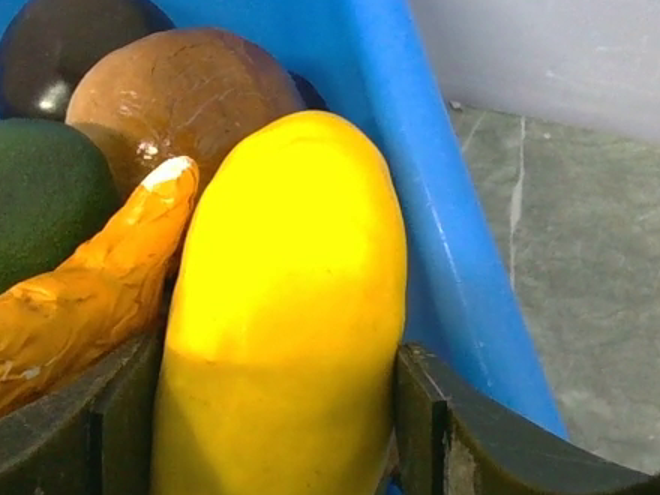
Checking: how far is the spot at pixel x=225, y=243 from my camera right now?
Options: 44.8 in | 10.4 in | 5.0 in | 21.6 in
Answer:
5.0 in
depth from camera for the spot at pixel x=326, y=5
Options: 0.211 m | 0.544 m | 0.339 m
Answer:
0.211 m
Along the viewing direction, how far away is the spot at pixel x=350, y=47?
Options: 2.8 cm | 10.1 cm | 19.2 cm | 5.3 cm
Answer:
19.2 cm
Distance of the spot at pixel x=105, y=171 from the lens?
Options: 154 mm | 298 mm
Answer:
154 mm
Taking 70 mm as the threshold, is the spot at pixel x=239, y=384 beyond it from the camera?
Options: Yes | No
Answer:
Yes
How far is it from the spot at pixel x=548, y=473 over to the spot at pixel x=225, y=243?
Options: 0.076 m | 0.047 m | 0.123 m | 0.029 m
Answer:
0.076 m
